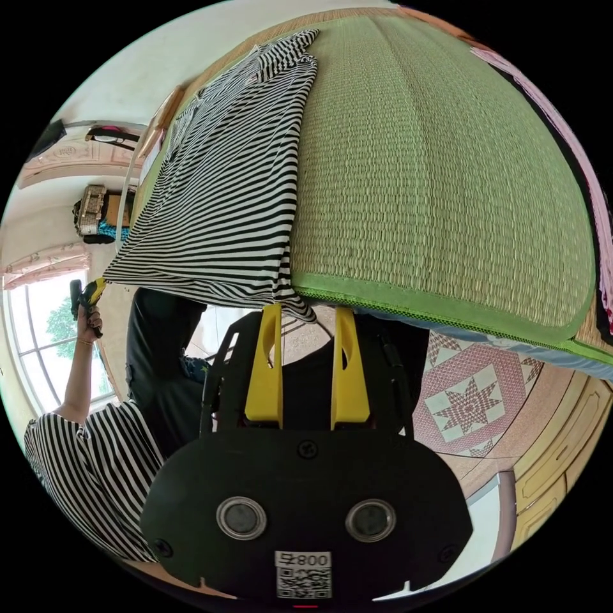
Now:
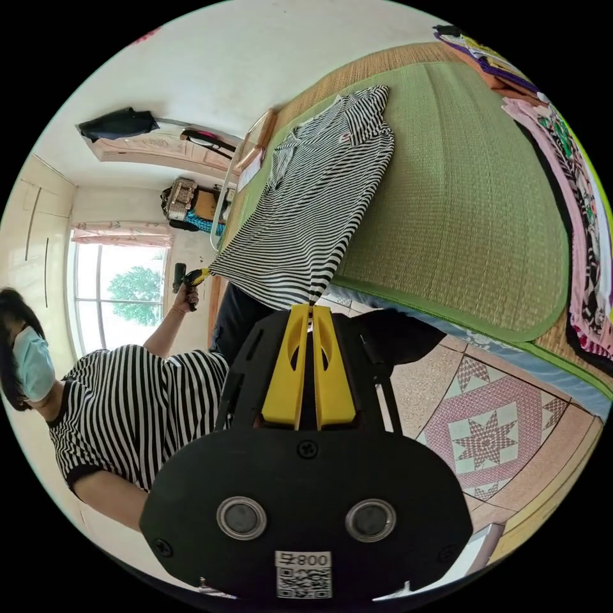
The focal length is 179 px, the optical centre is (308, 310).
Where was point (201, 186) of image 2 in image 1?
[111, 189]
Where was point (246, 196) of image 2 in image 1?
[146, 187]
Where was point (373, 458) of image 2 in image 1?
on the gripper
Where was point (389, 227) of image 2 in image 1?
[323, 158]
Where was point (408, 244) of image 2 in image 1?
[368, 180]
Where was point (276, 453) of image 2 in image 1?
on the gripper
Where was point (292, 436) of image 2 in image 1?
on the gripper
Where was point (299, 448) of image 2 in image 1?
on the gripper
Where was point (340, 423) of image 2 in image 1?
on the gripper
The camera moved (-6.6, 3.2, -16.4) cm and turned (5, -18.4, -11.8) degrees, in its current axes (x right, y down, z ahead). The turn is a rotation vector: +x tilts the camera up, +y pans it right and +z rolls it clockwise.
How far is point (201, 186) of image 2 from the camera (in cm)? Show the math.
Same point in image 1: (111, 189)
Lens distortion: too large to triangulate
Estimated depth ~ 212.7 cm
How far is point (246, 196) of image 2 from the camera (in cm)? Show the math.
Same point in image 1: (146, 187)
Lens distortion: too large to triangulate
Estimated depth ~ 96.8 cm
